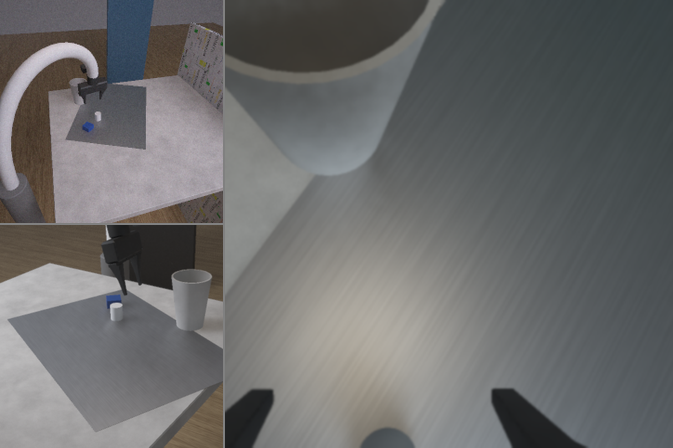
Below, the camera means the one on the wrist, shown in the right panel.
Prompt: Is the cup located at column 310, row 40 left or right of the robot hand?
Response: left

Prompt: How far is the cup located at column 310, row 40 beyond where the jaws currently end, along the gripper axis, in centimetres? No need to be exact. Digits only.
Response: 8

